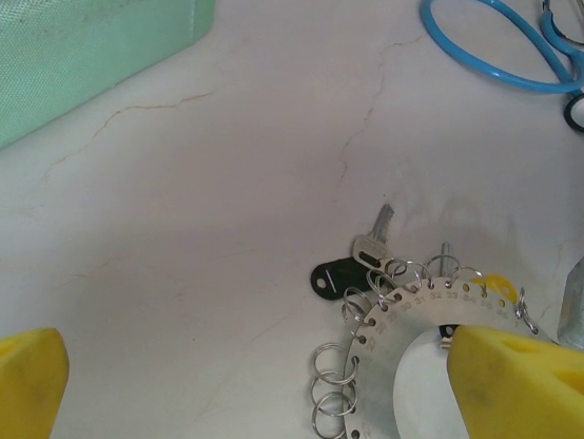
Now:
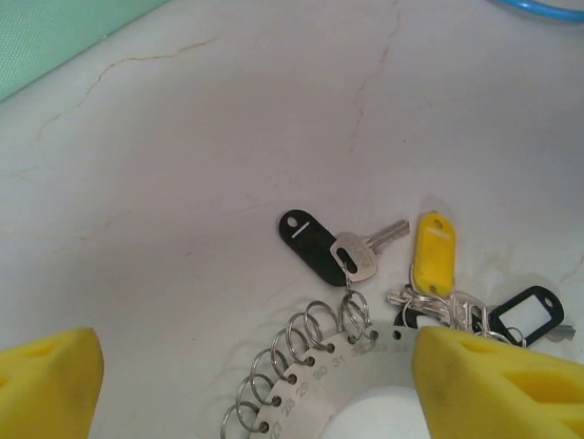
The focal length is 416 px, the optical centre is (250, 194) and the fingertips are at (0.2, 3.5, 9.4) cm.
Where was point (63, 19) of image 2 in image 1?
[78, 71]
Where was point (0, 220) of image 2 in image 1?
[5, 254]
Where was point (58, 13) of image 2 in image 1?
[74, 65]
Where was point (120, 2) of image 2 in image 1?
[130, 56]
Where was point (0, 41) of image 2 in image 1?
[19, 90]
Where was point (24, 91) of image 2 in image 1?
[35, 133]
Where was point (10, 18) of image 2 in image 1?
[30, 71]
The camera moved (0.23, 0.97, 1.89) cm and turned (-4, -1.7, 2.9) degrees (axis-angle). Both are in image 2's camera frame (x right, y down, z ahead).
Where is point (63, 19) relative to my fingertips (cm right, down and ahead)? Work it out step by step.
Match in image 1: (78, 71)
Lens distortion: small
With the camera's turn undone = (78, 71) rotated by (4, 1.7, -2.9) degrees = (82, 49)
Shift in y = 49 - 19 = 30 px
Pixels from centre = 49 - 194 = -145 px
Depth = (focal length · move down - pixels from centre · move ahead) / shift = (416 · 0.97 - (-145) · 1.89) / 30 = (403.52 - (-274.05)) / 30 = 677.57 / 30 = 22.6 cm
Right of the camera ≈ -10.3 cm
Down from the camera ≈ -9.6 cm
From the fingertips = (right, down, depth) - fingertips = (-10.3, -9.6, 22.6) - (0.2, 3.5, 9.4) = (-10.5, -13.1, 13.2) cm
Would the fingertips close on that exact spot? no
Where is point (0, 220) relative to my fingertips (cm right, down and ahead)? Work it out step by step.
Match in image 1: (5, 254)
Lens distortion: small
With the camera's turn undone = (5, 254) rotated by (4, 1.7, -2.9) degrees = (26, 236)
Shift in x = 26 - 0 = 26 px
Pixels from centre = 26 - 250 = -224 px
Depth = (focal length · move right - pixels from centre · move ahead) / shift = (416 · 0.23 - (-224) · 1.89) / 26 = (95.68 - (-423.36)) / 26 = 519.04 / 26 = 20.0 cm
Right of the camera ≈ -12.2 cm
Down from the camera ≈ 1.2 cm
From the fingertips = (right, down, depth) - fingertips = (-12.2, 1.2, 20.0) - (0.2, 3.5, 9.4) = (-12.4, -2.3, 10.6) cm
Would the fingertips close on that exact spot? no
